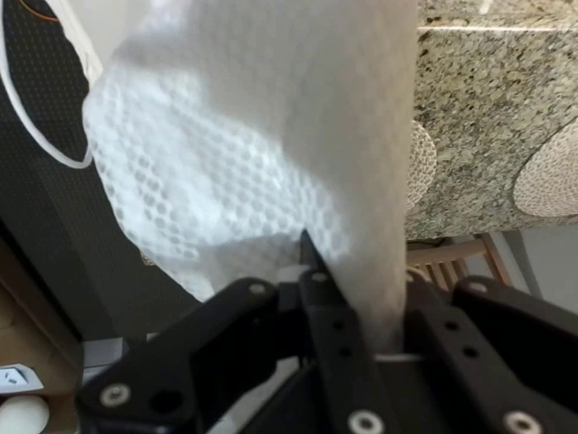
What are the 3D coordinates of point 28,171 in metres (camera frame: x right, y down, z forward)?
(-1.096, -0.192, 1.790)

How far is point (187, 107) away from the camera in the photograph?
157mm

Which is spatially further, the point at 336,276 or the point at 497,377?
the point at 336,276

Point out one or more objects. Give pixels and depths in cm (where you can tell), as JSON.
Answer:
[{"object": "bag handle", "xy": [15, 100]}, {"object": "towel", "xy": [209, 163], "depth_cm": 16.0}]

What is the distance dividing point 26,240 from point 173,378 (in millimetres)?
2460

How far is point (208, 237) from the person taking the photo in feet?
0.55

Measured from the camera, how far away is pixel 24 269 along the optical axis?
2.30 m

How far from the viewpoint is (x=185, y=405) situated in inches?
3.34

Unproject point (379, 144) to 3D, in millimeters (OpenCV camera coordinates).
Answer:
(24, -20, 122)

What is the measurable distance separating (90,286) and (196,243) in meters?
2.72

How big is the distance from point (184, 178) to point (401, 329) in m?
0.10

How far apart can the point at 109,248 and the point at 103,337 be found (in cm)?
113.8

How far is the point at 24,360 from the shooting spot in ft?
7.59

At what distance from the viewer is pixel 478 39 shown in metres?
0.57

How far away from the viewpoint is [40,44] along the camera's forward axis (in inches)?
54.31

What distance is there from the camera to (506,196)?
893mm

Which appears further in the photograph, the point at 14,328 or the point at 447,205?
the point at 14,328

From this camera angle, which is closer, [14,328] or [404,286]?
[404,286]
